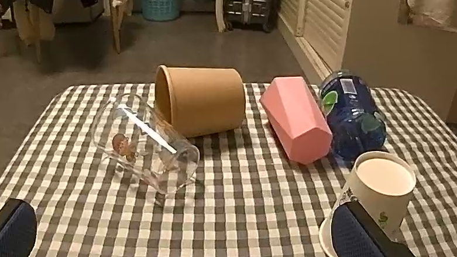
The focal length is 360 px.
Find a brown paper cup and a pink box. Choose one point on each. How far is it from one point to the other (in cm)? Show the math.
Brown paper cup: at (201, 100), depth ~ 38.5 cm
Pink box: at (295, 116), depth ~ 37.6 cm
Gap across the image ~ 10.3 cm
Depth gap = 38.5 - 37.6 = 0.9 cm
Total distance = sqrt(gap across the image**2 + depth gap**2) = sqrt(10.3**2 + 0.9**2) = 10.3 cm
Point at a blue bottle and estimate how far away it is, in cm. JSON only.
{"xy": [354, 119], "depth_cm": 35.5}
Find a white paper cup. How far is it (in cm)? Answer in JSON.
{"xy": [380, 180], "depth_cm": 23.7}
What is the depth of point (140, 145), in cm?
33.3
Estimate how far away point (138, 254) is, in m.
0.278
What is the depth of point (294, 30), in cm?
201.6
